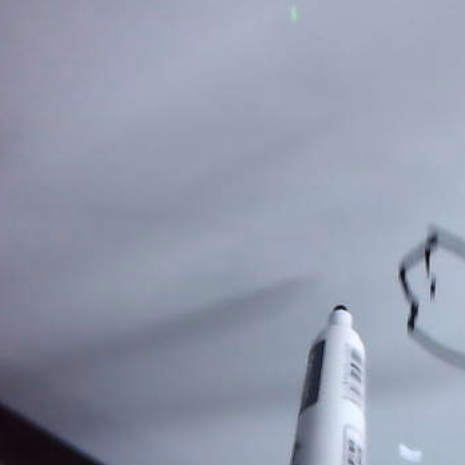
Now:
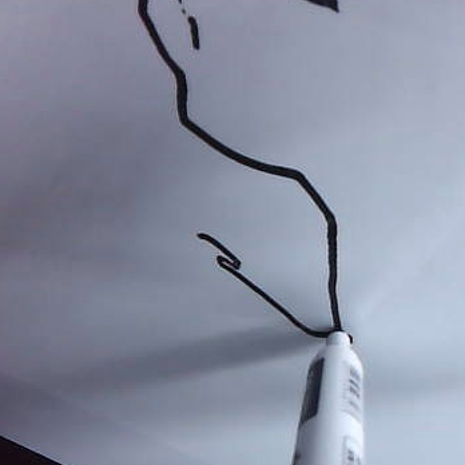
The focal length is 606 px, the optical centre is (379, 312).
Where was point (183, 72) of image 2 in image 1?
[418, 305]
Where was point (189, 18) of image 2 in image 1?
[431, 279]
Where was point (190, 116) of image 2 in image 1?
[415, 328]
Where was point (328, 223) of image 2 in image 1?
out of view
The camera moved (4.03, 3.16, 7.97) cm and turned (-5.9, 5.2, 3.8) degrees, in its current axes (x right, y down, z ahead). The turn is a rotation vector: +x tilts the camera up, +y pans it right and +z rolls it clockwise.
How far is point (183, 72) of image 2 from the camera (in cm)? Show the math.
Match in image 1: (418, 305)
Lens distortion: small
Corrected for the turn = (418, 305) rotated by (5.9, -5.2, -3.8) degrees = (360, 242)
Parallax in x = 360 - 183 = 177 px
Pixels from centre = 360 - 379 = -19 px
Depth = (focal length · move right - pixels from centre · move ahead) / parallax = (606 · 4.03 - (-19) · 7.97) / 177 = (2442.18 - (-151.43)) / 177 = 2593.61 / 177 = 14.7 cm
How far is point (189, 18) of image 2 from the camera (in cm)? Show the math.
Match in image 1: (431, 279)
Lens distortion: small
Corrected for the turn = (431, 279) rotated by (5.9, -5.2, -3.8) degrees = (372, 214)
Parallax in y = 214 - 18 = 196 px
Pixels from centre = 214 - 312 = -98 px
Depth = (focal length · move down - pixels from centre · move ahead) / parallax = (606 · 3.16 - (-98) · 7.97) / 196 = (1914.96 - (-781.06)) / 196 = 2696.02 / 196 = 13.8 cm
